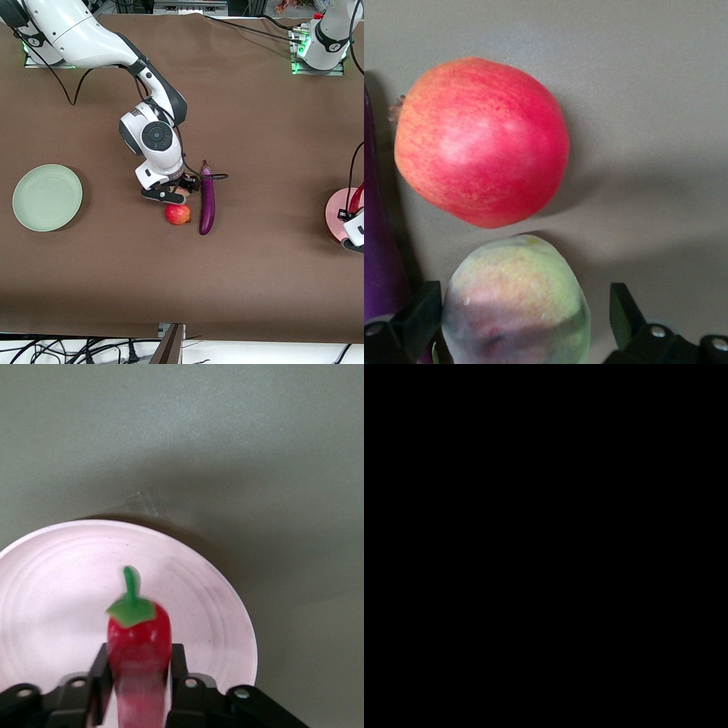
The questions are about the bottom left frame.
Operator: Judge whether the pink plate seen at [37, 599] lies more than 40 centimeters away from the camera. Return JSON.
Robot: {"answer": false}
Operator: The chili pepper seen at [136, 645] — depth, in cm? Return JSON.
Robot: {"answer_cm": 13.0}
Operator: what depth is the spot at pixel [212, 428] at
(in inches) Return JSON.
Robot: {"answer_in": 6.8}
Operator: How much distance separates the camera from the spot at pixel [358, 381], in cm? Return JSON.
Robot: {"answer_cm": 16.5}
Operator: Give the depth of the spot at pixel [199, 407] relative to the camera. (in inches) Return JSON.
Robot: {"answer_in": 6.6}
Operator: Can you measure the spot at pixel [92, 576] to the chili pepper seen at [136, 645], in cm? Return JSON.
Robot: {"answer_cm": 8.1}
